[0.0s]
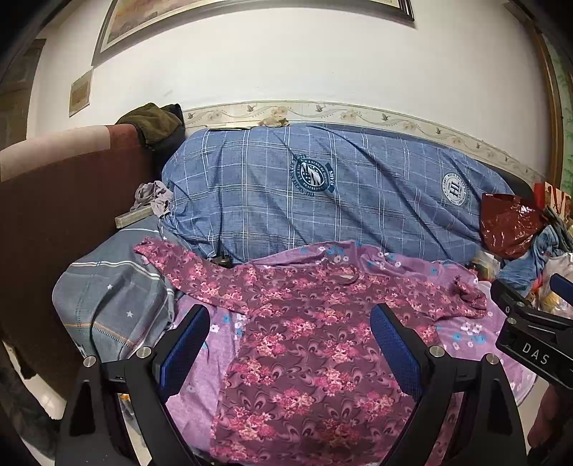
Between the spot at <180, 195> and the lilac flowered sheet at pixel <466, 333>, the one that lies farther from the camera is the spot at <180, 195>.
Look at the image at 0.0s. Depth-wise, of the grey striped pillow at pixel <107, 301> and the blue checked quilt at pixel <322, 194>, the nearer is the grey striped pillow.
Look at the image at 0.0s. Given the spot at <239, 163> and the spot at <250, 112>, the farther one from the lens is the spot at <250, 112>.
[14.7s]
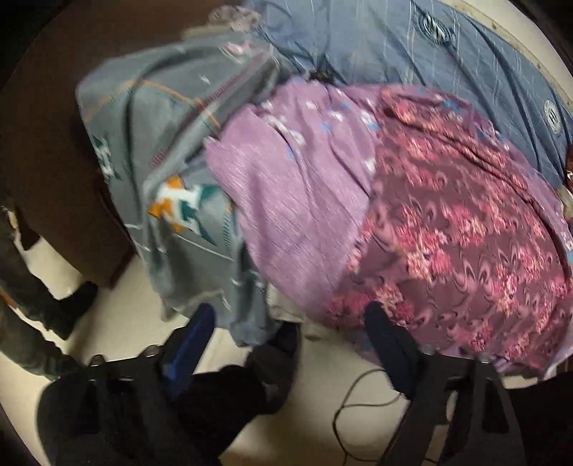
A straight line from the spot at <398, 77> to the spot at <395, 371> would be 549 mm long.
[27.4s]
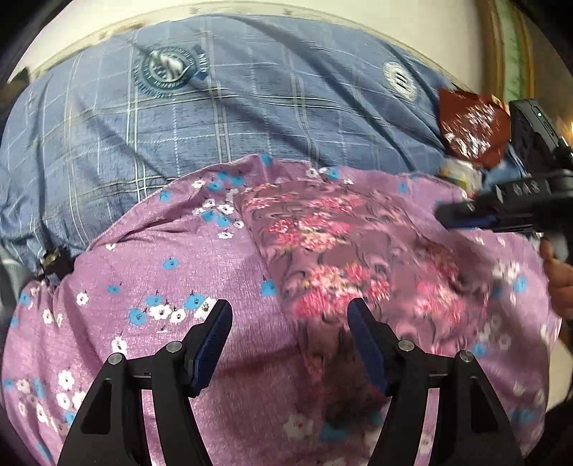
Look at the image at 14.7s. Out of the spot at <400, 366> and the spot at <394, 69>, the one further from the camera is the spot at <394, 69>.
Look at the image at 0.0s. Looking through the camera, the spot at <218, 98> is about 794 mm away.
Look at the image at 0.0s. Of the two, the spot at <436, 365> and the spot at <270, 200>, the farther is the spot at <270, 200>.
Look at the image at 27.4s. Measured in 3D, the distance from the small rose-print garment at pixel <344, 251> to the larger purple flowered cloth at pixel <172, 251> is 226 mm.
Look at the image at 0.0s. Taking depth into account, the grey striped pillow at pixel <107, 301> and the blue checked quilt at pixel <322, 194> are 663 mm apart.
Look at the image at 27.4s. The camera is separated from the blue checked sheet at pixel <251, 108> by 324 mm.
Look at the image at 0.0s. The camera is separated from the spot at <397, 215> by 719 mm.
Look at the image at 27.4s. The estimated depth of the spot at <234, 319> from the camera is 198 mm.
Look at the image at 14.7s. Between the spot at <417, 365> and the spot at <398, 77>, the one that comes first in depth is the spot at <417, 365>.
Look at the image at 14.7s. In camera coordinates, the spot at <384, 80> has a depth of 363 mm.
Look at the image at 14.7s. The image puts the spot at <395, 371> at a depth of 69 mm.
